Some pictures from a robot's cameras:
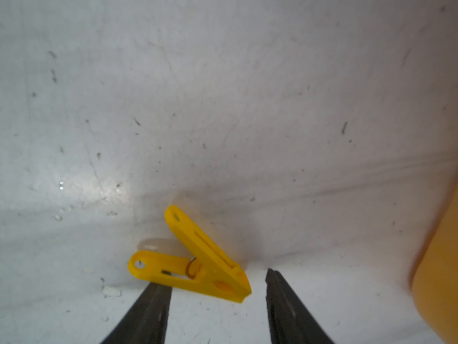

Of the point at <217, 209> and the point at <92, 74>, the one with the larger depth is the point at <217, 209>.
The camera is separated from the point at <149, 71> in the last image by six centimetres.
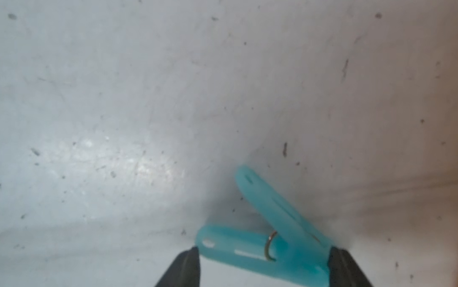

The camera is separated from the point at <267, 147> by ten centimetres.
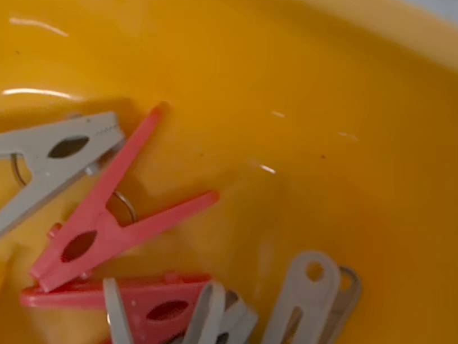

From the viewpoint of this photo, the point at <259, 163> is twelve centimetres away.
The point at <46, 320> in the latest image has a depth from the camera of ten centimetres.
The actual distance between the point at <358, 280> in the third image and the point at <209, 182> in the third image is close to five centimetres.
